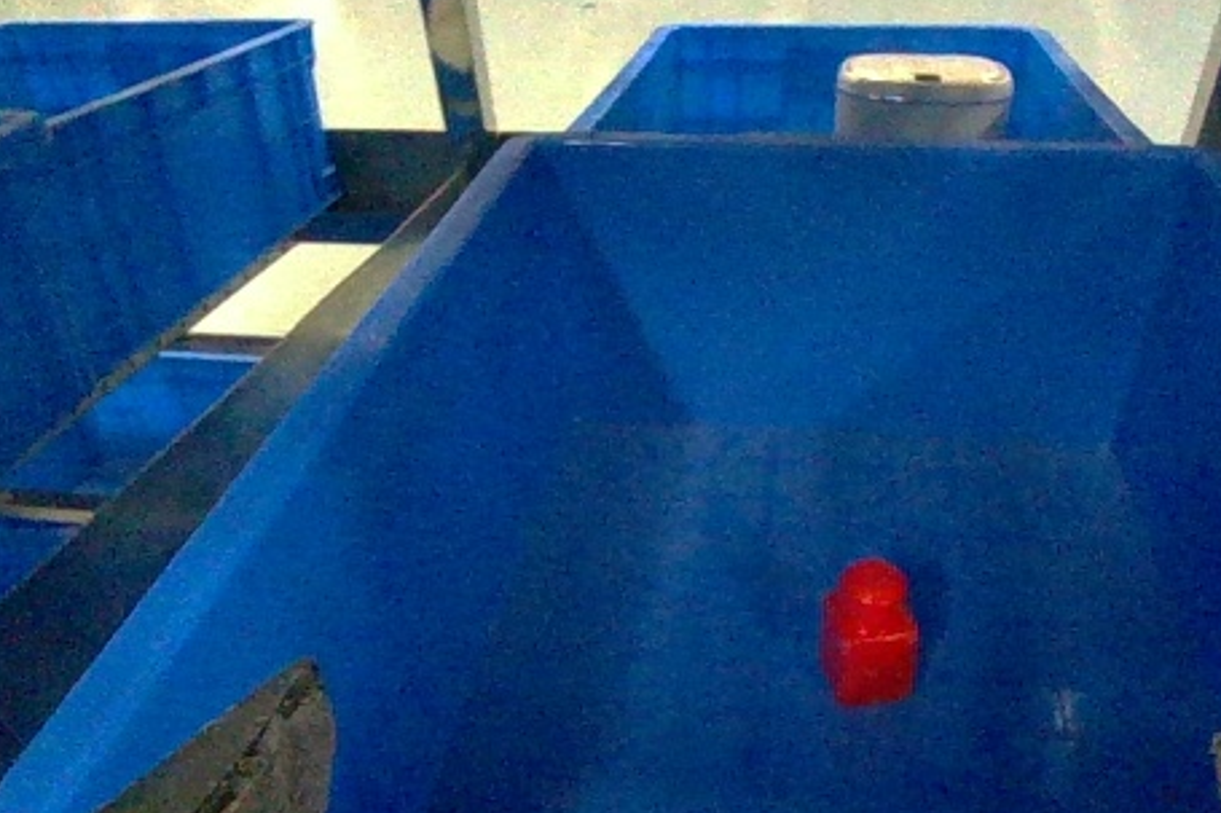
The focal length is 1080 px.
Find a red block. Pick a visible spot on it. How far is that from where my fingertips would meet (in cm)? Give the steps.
Where the fingertips would meet: pixel (776, 702), depth ≈ 10.1 cm
Red block: pixel (868, 645), depth ≈ 43.0 cm
Ahead = object depth - fingertip depth = 43.0 - 10.1 = 32.9 cm
Right of the fingertips ≈ 6.6 cm
Down from the fingertips ≈ 5.2 cm
Straight-line distance = sqrt(ahead^2 + right^2 + down^2) = sqrt(32.9^2 + 6.6^2 + 5.2^2) = 34.0 cm
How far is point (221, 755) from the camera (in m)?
0.082
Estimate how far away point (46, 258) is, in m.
0.638
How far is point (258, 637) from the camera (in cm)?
28.0
